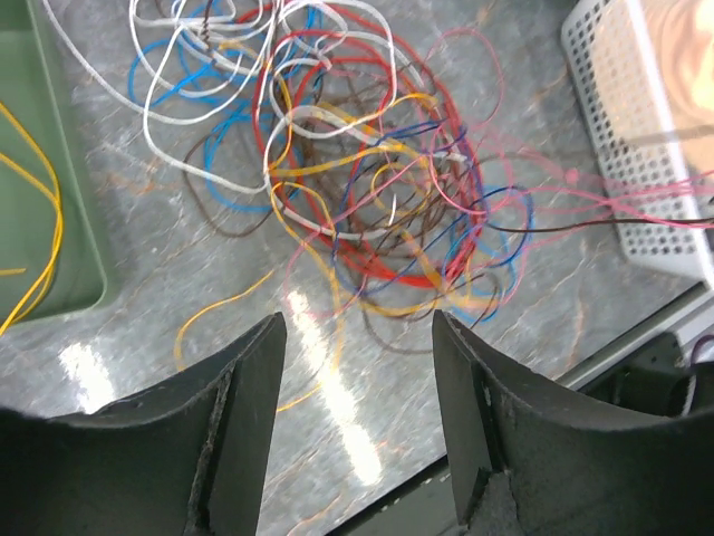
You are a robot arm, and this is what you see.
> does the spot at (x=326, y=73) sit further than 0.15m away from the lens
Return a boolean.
true
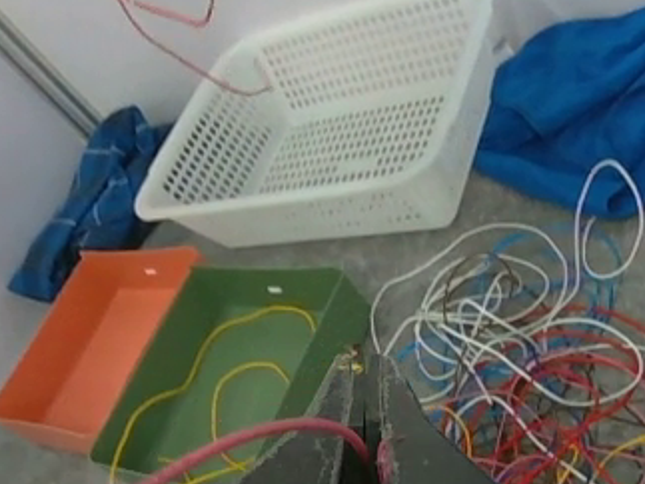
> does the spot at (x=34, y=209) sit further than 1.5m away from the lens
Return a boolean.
false
